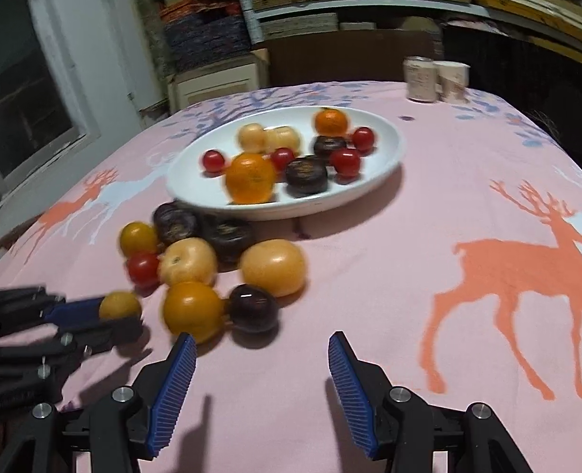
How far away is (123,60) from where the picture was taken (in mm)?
1233

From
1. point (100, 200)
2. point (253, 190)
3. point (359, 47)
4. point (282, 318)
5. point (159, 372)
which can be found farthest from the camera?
point (359, 47)

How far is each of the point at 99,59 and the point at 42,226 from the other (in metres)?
1.364

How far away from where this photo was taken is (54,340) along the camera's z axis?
0.104m

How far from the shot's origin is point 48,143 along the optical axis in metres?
1.024

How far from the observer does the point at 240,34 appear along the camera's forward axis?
1337mm

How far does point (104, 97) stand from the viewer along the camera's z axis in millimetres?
1199

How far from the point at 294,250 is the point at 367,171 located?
5.74 inches

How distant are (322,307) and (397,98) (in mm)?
518

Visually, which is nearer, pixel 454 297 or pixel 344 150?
pixel 454 297

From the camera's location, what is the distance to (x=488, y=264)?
17.4 centimetres

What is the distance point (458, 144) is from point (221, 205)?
12.36 inches

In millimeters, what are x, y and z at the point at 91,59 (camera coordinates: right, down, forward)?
(-1002, -973, 1051)

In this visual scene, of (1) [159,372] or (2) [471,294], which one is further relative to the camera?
(2) [471,294]

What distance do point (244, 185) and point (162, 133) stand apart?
1.450 ft

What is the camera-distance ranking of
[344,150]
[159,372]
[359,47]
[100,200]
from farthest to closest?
[359,47] → [100,200] → [344,150] → [159,372]

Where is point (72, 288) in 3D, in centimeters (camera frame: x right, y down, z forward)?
(-21.0, 4.6, 22.1)

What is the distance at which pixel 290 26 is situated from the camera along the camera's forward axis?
48.08 inches

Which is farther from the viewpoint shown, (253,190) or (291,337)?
(253,190)

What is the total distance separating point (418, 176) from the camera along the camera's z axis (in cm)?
27.7

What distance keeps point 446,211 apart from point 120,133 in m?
1.645

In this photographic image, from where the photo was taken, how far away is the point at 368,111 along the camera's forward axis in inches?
18.51

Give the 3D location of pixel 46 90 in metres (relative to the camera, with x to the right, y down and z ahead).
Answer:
(-1.245, -0.823, 0.980)
